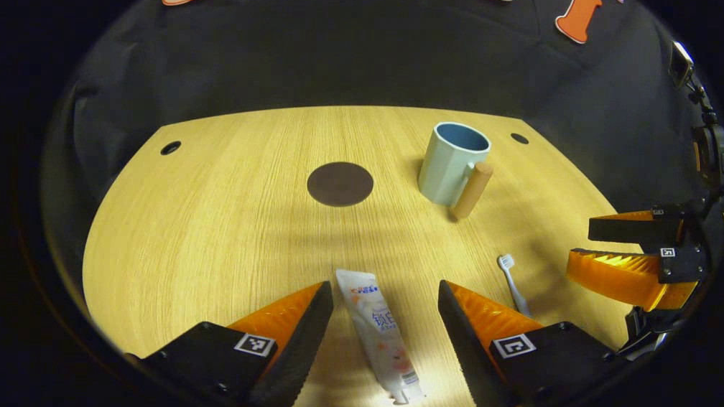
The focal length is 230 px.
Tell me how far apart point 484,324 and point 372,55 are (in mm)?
507

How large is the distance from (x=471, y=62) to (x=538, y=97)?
0.219 meters

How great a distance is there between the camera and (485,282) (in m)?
0.215

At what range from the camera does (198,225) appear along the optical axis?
0.805 ft

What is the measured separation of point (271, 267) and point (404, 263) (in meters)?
0.141

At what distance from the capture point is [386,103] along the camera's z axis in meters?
0.489

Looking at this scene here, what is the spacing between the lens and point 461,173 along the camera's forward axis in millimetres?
245

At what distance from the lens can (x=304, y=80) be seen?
0.413 metres

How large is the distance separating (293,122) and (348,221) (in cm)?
29.3

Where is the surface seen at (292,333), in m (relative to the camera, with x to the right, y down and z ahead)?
(-0.034, 0.069, 0.088)

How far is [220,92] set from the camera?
39.5 centimetres

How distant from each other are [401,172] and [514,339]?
0.301 meters

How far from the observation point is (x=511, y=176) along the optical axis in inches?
13.81

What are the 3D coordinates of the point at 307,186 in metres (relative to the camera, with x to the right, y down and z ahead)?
(-0.074, -0.026, 0.306)

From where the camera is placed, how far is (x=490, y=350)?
0.064 metres

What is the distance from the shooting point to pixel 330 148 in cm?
37.4

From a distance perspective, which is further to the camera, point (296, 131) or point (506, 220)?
point (296, 131)

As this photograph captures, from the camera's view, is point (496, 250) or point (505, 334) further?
point (496, 250)

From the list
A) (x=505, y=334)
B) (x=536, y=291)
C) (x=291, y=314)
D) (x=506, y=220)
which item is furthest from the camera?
(x=506, y=220)

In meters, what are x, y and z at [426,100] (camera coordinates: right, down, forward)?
(0.152, -0.282, 0.489)

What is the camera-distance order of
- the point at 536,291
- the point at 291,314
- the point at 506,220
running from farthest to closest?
the point at 506,220, the point at 536,291, the point at 291,314

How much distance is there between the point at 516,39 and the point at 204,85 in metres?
0.756

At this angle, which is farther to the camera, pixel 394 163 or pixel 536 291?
pixel 394 163
